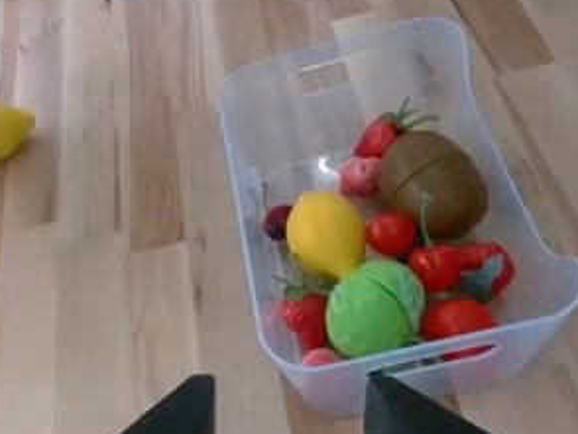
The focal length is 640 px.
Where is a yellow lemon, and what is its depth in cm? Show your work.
Pixel: (327, 234)
Edge pixels: (326, 191), (326, 275)
Size in pixels = 275 - 191 = 84 px
Physical size ~ 4.8 cm
Depth = focal length * physical size / size in pixels = 640 * 4.8 / 84 = 36.6 cm
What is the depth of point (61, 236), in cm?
43.3
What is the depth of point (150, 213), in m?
0.43
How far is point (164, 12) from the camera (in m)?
0.53
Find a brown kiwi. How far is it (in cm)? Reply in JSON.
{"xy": [431, 179], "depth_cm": 33.1}
